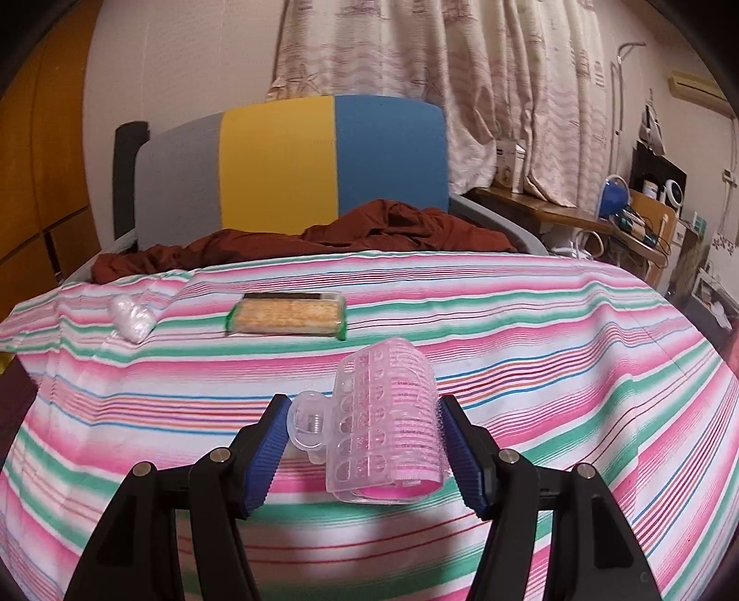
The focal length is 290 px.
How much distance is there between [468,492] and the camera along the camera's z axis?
2.88 inches

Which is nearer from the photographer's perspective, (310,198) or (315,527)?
(315,527)

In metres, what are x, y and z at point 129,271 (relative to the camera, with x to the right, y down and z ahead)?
(-0.464, -0.103, 0.419)

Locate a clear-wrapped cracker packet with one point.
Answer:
(287,315)

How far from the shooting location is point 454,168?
96.8 centimetres

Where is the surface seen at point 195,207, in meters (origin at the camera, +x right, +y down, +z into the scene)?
(-0.548, -0.380, 0.762)

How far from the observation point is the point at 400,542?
4.15 inches

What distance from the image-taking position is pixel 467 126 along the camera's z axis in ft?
2.913

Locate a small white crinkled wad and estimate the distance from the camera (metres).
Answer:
(131, 317), 0.223 metres

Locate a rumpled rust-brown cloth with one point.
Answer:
(369, 227)

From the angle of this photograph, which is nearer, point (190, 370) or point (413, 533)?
point (413, 533)

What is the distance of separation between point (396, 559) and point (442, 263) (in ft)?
1.114

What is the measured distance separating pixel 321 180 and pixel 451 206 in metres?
0.434

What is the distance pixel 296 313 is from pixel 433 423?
16.3 cm

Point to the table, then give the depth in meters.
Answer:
(508, 333), 0.244 meters

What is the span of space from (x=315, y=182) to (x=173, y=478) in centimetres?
87.2

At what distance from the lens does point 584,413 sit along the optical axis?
0.162 metres

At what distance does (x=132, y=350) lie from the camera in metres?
0.219

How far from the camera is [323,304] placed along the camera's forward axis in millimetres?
247

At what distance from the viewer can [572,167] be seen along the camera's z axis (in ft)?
3.047

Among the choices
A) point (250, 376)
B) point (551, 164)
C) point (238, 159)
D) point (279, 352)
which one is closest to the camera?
point (250, 376)
